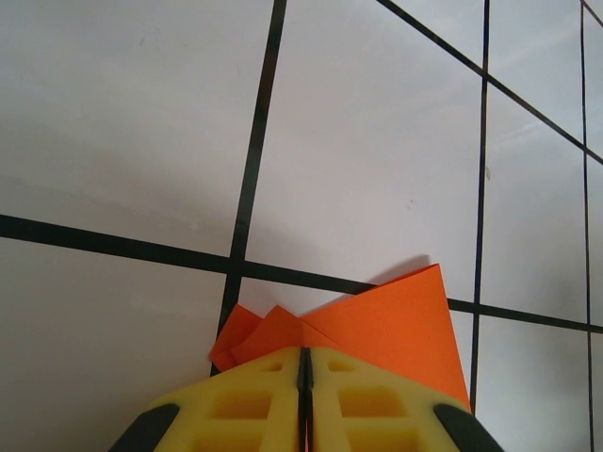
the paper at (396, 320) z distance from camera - 11.6cm
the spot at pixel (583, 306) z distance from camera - 19.1cm
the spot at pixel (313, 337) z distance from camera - 10.0cm
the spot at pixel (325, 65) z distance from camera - 11.2cm
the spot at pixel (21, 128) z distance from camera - 7.0cm
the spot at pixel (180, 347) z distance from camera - 8.2cm
